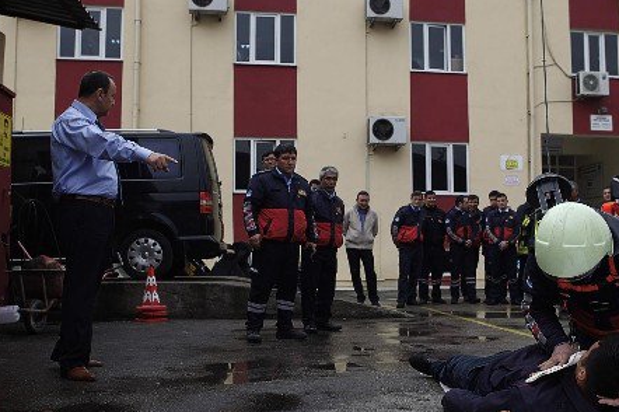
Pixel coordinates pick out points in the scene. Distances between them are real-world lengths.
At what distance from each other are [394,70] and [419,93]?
805mm

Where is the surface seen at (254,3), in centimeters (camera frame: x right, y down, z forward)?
(-128, -471, 1778)

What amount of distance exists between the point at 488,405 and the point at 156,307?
6.43 meters

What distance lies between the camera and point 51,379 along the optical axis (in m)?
4.99

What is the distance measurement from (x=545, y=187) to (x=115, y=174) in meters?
5.67

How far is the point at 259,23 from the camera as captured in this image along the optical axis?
17.9m

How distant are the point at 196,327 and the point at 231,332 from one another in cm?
73

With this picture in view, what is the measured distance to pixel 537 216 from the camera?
372 inches

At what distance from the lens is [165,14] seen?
57.0 ft

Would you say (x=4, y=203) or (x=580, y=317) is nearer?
(x=580, y=317)

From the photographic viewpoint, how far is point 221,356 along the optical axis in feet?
20.2

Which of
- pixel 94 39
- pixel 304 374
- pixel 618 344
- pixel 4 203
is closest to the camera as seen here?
pixel 618 344

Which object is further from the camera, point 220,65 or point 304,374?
point 220,65

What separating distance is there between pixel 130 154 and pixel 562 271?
2770 millimetres

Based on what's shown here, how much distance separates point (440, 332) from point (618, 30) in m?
13.7

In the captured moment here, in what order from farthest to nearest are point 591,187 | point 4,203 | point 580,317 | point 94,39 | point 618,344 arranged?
point 591,187, point 94,39, point 4,203, point 580,317, point 618,344

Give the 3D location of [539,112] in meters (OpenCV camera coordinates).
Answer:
(5.63, -2.27, 18.43)

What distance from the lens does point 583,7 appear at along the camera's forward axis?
61.6ft

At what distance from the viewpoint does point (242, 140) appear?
17.4m

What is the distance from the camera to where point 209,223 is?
10.6 meters

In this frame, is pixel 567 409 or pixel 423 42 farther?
pixel 423 42

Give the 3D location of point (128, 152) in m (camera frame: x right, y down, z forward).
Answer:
(-1.15, -0.34, 4.84)

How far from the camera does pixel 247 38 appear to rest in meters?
17.8
